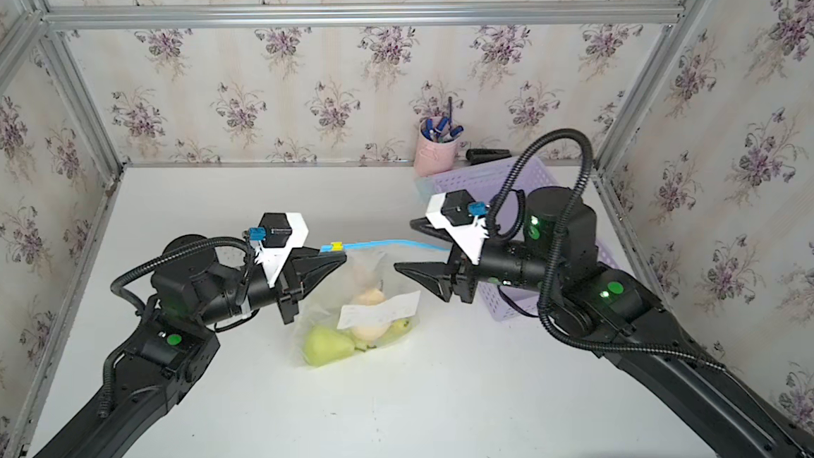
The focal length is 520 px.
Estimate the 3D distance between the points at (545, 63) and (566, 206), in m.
0.653
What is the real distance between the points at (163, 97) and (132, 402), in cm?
78.5
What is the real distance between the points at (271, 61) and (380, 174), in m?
0.371
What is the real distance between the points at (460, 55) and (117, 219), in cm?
82.3
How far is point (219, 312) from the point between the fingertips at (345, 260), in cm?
16.9
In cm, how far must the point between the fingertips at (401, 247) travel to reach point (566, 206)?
21.6
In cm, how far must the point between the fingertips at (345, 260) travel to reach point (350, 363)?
27.1
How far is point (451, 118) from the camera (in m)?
1.171
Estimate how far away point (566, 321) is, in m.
0.535
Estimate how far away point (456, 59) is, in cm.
108.2
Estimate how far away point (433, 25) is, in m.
1.031
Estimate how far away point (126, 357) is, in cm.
54.1
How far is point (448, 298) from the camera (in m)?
0.622
